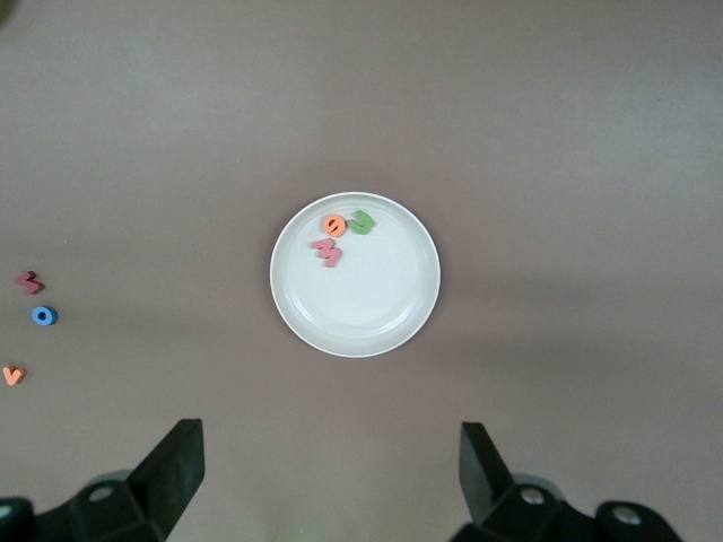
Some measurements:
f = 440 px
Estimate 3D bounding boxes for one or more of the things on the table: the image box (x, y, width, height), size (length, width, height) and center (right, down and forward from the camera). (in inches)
1. white plate: [270, 192, 171, 166], [7.7, 7.6, 0.7], [-0.3, 0.2, 20.7] in

